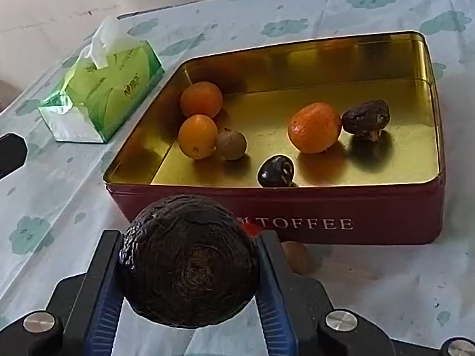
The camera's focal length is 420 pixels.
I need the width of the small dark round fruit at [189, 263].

0.037 metres

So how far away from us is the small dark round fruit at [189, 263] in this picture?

0.104 metres

